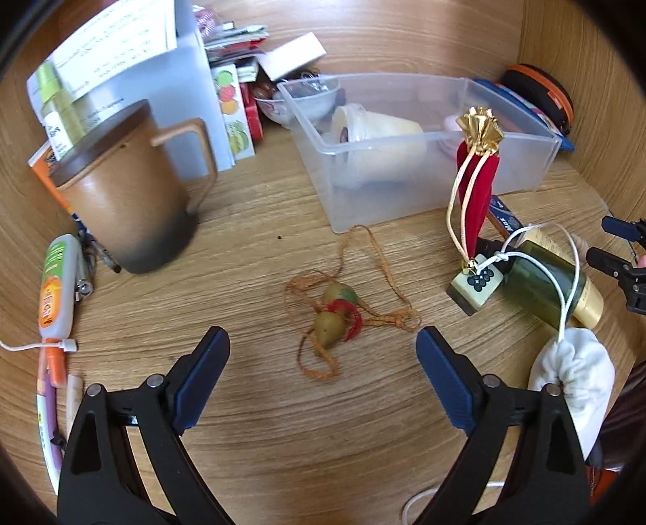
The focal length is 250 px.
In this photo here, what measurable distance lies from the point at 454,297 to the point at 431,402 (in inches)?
2.63

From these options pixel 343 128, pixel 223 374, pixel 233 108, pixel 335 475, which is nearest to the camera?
pixel 335 475

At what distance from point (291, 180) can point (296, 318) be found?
0.432 feet

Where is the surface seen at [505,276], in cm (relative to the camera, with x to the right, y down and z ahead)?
(11.8, 0.9, 12.9)

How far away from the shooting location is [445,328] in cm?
13.3

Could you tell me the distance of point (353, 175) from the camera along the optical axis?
13.6 centimetres

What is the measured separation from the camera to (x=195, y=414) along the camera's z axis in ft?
0.216

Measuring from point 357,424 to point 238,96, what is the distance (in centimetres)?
28.0

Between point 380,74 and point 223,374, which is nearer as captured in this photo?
point 223,374

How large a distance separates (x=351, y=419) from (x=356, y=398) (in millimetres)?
12

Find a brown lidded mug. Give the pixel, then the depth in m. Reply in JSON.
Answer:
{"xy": [133, 201], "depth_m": 0.121}

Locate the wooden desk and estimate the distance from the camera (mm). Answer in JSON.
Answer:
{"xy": [263, 210], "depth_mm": 198}

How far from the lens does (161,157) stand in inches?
5.13

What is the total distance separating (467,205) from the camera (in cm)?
11.9

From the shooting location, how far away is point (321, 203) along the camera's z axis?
0.198m

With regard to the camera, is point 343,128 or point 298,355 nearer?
point 298,355

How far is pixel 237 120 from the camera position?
0.700 ft

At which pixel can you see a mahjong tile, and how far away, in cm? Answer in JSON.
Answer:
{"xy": [477, 289], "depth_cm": 12.9}

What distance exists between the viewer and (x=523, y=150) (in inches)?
5.76

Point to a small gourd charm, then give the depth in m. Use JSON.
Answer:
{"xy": [334, 318], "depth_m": 0.127}

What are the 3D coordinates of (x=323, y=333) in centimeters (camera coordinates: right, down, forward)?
(0.0, 3.7, 12.6)

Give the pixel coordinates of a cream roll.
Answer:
[379, 133]
